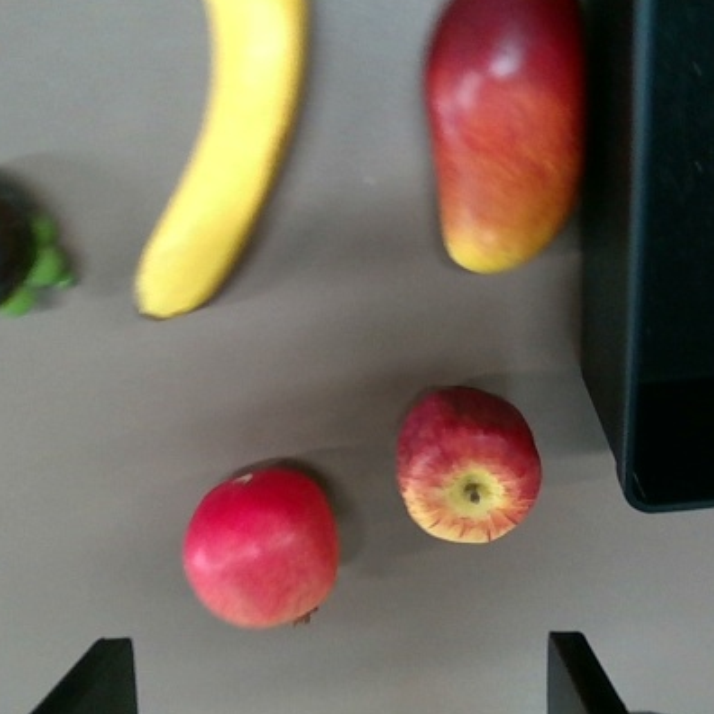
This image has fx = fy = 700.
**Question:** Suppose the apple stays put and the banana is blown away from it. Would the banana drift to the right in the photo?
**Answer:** no

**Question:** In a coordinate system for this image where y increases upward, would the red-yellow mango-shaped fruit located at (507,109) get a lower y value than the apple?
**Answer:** no

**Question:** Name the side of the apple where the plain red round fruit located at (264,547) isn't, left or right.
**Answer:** right

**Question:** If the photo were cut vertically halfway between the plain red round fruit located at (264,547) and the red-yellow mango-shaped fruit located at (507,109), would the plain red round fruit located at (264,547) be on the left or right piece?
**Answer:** left

